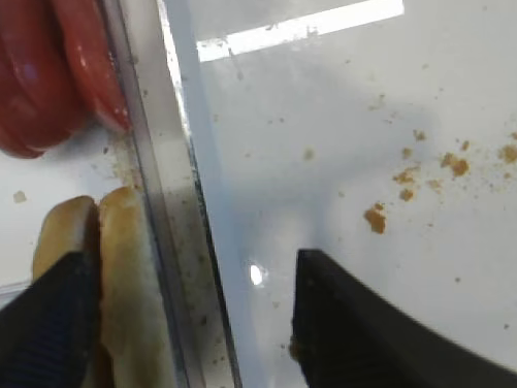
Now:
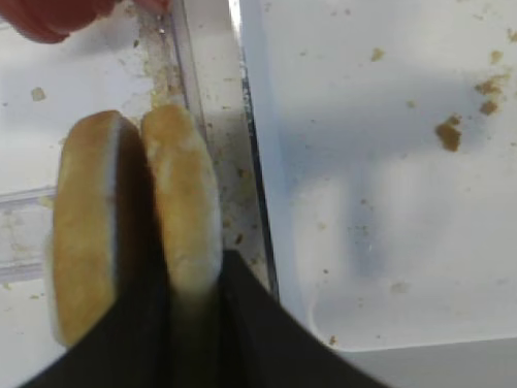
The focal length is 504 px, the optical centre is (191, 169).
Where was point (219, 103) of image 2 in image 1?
[179, 198]
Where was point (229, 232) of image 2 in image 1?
[194, 313]
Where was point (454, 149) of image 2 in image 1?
[381, 231]
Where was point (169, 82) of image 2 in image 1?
[135, 181]
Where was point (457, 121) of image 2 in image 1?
[381, 207]
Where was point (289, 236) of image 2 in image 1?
[247, 315]
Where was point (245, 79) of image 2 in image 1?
[200, 178]
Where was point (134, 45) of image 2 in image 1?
[104, 152]
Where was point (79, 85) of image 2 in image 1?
[56, 187]
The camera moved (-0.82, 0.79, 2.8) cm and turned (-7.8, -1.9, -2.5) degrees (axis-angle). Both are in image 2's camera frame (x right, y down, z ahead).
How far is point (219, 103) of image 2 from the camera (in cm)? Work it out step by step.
Same point in image 1: (179, 198)
Lens distortion: small
With the camera's turn undone = (179, 198) rotated by (7.8, 1.9, 2.5) degrees = (196, 129)
Parallax in y = 129 - 103 = 26 px
Pixels from centre = 129 - 169 = -40 px
Depth = (focal length * move down - pixels from centre * move ahead) / parallax = (504 * 0.79 - (-40) * 2.8) / 26 = (398.16 - (-112)) / 26 = 510.16 / 26 = 19.6 cm
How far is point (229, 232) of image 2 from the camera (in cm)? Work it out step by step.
Same point in image 1: (194, 313)
Lens distortion: small
With the camera's turn undone = (194, 313) rotated by (7.8, 1.9, 2.5) degrees = (206, 242)
Parallax in x = 206 - 229 = -23 px
Pixels from centre = 206 - 191 = 15 px
Depth = (focal length * move right - pixels from centre * move ahead) / parallax = (504 * (-0.82) - 15 * 2.8) / (-23) = (-413.28 - 42) / (-23) = -455.28 / (-23) = 19.8 cm
